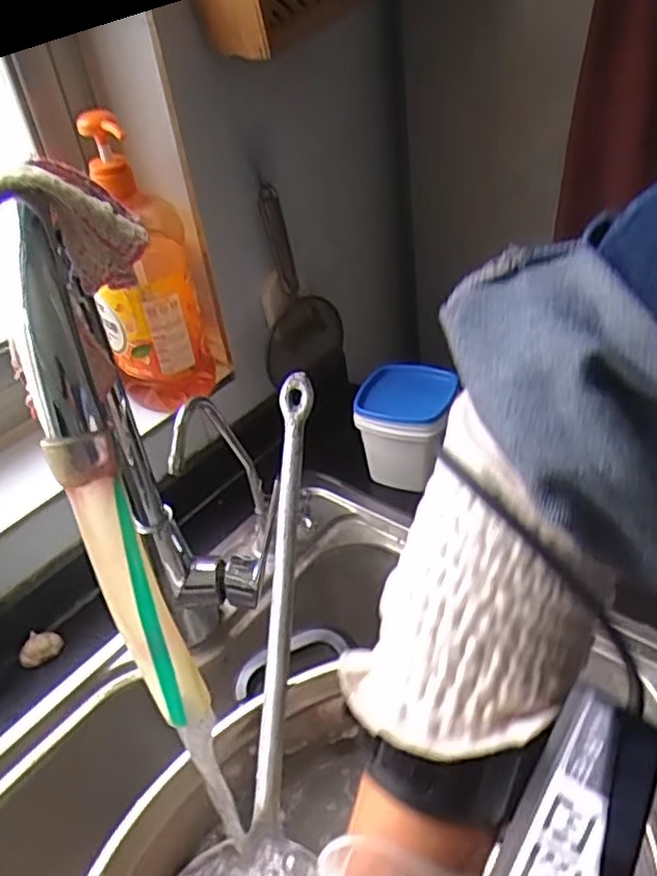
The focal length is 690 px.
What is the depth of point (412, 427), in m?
0.665
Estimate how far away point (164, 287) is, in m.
0.593
